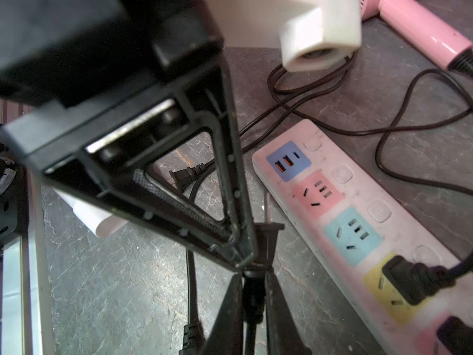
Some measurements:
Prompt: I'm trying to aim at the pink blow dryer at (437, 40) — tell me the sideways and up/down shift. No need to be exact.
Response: Right 22 centimetres; up 12 centimetres

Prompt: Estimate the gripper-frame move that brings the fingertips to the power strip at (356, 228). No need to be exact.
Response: Right 8 centimetres; down 2 centimetres; forward 7 centimetres

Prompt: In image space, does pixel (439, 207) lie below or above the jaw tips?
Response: Above

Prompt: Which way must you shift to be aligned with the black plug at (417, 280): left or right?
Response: Right

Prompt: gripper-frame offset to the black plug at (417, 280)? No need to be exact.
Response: Right 11 centimetres; down 3 centimetres; forward 3 centimetres

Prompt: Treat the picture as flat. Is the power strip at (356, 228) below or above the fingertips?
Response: Above

